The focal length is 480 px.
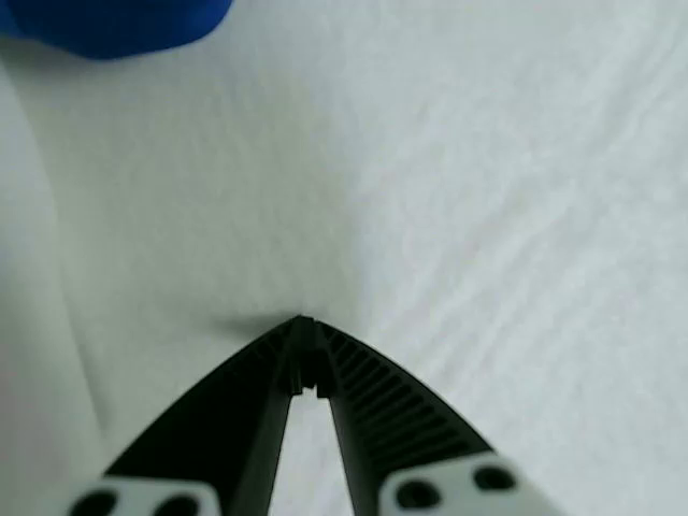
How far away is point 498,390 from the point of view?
130 millimetres

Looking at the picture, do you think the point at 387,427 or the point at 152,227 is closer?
the point at 387,427

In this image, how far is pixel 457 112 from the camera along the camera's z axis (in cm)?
11.8

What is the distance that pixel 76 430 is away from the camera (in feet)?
0.423

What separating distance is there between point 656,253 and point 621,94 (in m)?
0.041

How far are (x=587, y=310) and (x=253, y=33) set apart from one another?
0.355ft

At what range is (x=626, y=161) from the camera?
12.1 cm

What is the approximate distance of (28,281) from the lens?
122 millimetres

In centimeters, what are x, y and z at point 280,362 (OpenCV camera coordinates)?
(-1.4, 2.3, 10.7)

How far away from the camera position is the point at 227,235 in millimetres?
122

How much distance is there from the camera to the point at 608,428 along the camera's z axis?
0.133m

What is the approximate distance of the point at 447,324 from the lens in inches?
5.00

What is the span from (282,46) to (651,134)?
0.092m

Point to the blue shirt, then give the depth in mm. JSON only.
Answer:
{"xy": [118, 22], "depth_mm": 103}

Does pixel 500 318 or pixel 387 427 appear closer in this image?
pixel 387 427

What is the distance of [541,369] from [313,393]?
0.061 m

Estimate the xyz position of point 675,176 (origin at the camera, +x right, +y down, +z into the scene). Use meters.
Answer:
(0.083, -0.021, 0.122)
